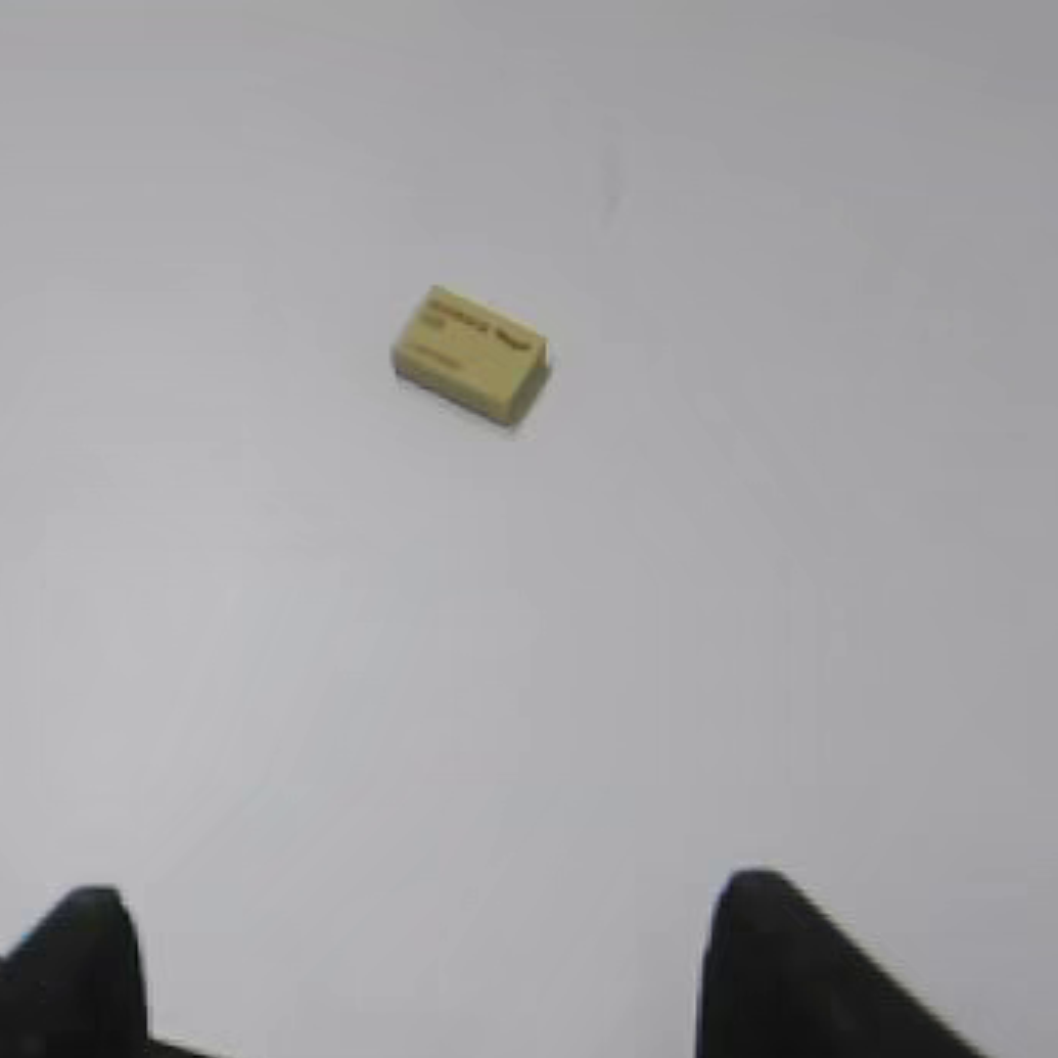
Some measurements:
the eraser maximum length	3 centimetres.
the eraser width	2 centimetres.
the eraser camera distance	36 centimetres.
